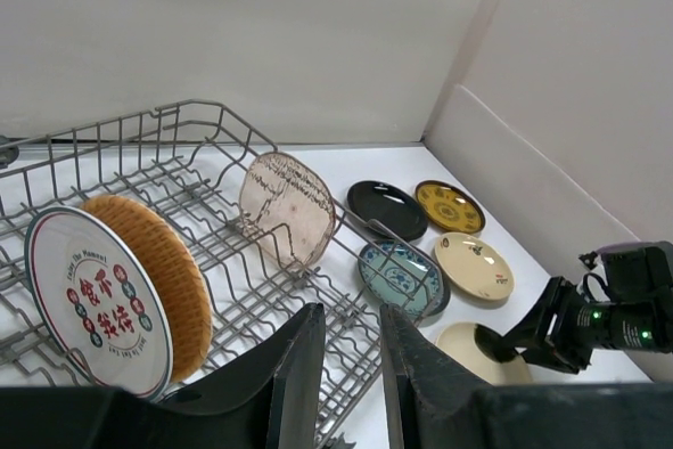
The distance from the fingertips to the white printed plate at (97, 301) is 320 mm.
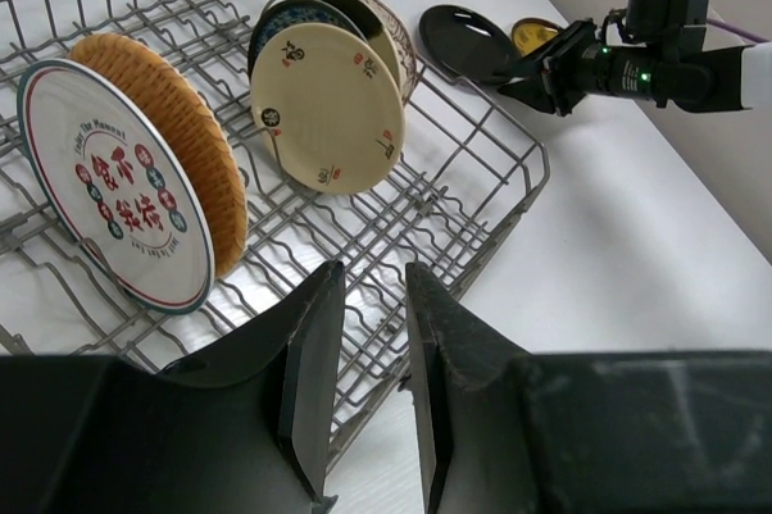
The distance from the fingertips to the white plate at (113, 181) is 249 mm.
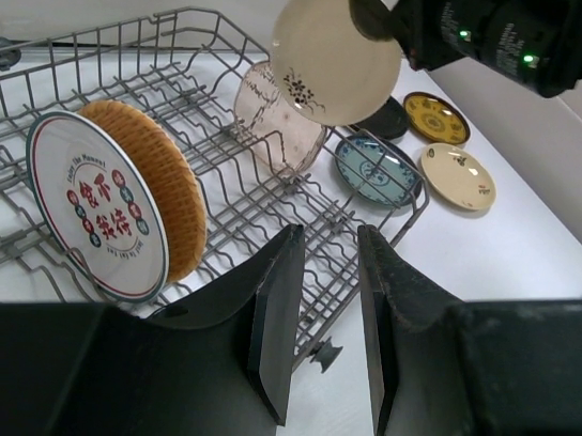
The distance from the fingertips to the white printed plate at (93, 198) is 303 mm.
